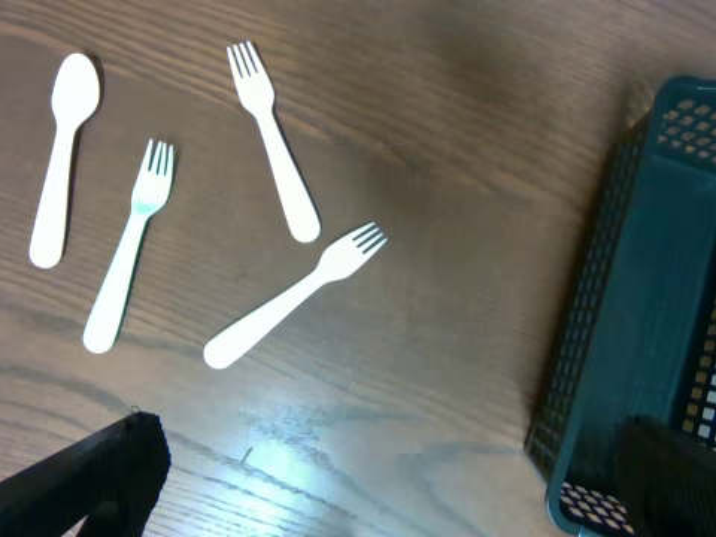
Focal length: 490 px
<question>How much should the claw move across and up or down to aim at the spoon near x=75, y=97?
1. left 23.6 cm; up 2.9 cm 2. left 23.6 cm; down 2.9 cm 3. right 23.6 cm; down 2.9 cm 4. right 23.6 cm; up 2.9 cm</question>
<answer>1</answer>
<question>Along the approach vector, what's the offset from the TCP to the green basket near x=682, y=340?
1. 41.2 cm 2. 24.6 cm</question>
<answer>2</answer>
<question>Say whether the green basket is left of the gripper.
1. Yes 2. No</question>
<answer>2</answer>
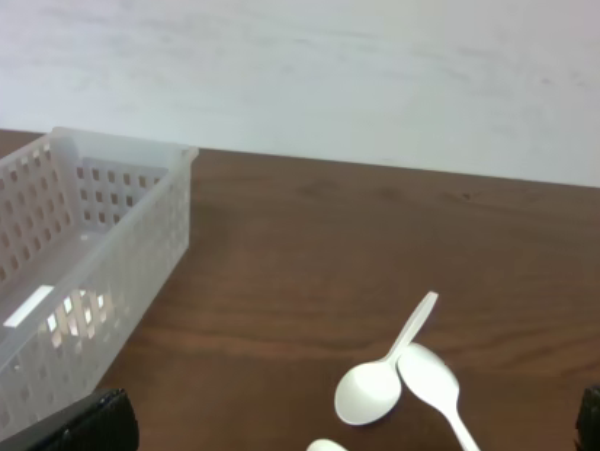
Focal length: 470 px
<question>Along the approach vector, what's the offset from the TCP to the white basket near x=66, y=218?
1. 14.0 cm 2. 6.4 cm 3. 30.7 cm 4. 67.4 cm</question>
<answer>3</answer>
<question>Say whether the white basket is left of the gripper.
1. Yes 2. No</question>
<answer>1</answer>
